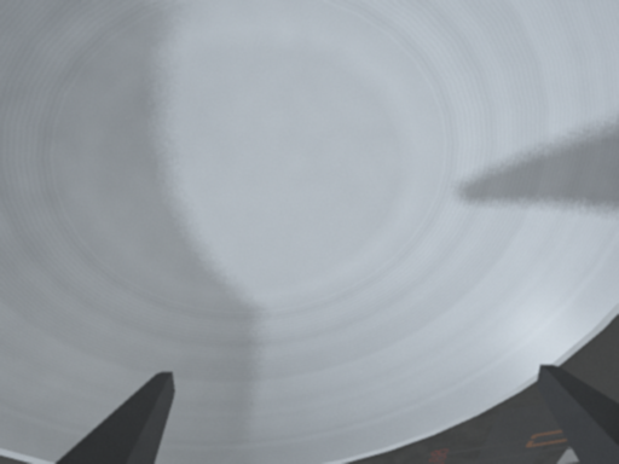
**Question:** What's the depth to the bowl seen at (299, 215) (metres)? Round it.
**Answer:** 0.13 m.

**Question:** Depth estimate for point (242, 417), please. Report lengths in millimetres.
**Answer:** 157 mm.

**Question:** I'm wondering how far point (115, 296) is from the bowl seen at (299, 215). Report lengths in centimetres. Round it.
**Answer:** 6 cm.

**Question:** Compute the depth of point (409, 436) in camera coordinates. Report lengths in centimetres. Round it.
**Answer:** 15 cm.

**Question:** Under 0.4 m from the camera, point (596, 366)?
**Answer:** Yes.

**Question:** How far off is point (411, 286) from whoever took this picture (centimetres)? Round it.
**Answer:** 15 cm.

